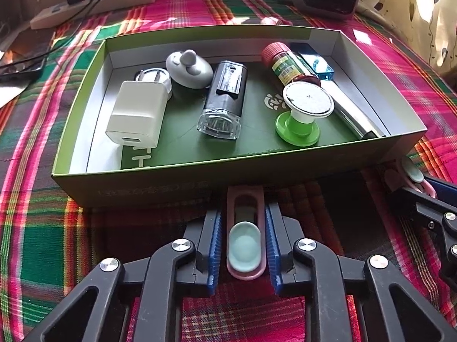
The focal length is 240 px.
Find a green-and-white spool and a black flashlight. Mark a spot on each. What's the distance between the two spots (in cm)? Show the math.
Green-and-white spool: at (302, 111), depth: about 13.6 cm
Black flashlight: at (224, 100), depth: about 15.1 cm
Offset in the image plane: about 4.8 cm
Depth offset = 15.1 - 13.6 = 1.5 cm
Straight-line distance = sqrt(offset in the image plane^2 + depth offset^2) = sqrt(4.8^2 + 1.5^2) = 5.0 cm
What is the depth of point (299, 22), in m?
0.321
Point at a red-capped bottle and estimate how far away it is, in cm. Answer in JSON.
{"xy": [285, 63], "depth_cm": 17.5}
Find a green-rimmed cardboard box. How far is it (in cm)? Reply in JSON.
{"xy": [149, 180], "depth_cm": 10.5}
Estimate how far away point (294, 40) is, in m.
0.225
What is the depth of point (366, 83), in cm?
20.2
